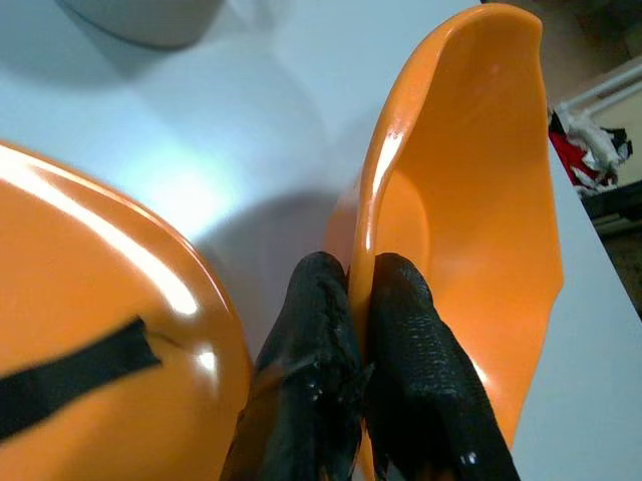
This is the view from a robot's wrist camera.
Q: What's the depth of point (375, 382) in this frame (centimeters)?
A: Roughly 6.6 cm
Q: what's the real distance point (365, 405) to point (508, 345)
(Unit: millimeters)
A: Roughly 173 mm
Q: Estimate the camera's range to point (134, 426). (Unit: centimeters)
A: Roughly 13.6 cm
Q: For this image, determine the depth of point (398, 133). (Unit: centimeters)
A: Roughly 8.0 cm
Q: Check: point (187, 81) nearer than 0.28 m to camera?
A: Yes
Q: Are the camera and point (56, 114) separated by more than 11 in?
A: No
